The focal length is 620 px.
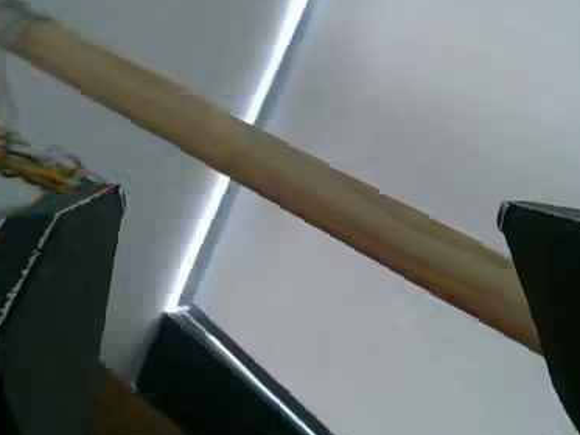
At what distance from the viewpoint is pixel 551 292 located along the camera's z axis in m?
0.09

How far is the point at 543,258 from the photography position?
95 millimetres

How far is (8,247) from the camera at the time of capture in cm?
7.2

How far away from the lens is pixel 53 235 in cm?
7.4

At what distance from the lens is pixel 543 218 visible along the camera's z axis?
0.10m

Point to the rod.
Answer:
(296, 187)

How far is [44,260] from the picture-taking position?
0.07 m
